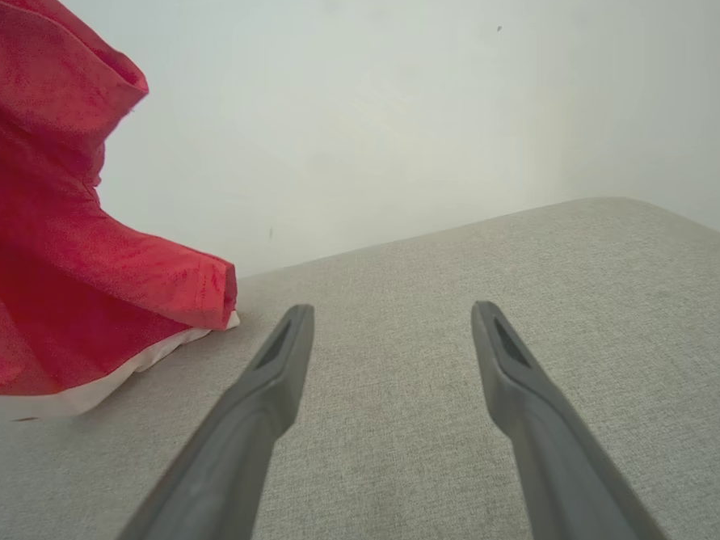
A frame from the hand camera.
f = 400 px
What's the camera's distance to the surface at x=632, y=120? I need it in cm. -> 56.8 centimetres.
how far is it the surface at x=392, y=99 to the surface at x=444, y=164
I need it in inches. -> 4.7 inches.
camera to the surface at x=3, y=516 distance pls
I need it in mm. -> 233 millimetres.
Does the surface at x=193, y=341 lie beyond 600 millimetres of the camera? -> No.
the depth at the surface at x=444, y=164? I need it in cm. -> 60.8 centimetres.
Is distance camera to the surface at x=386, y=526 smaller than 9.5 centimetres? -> No.
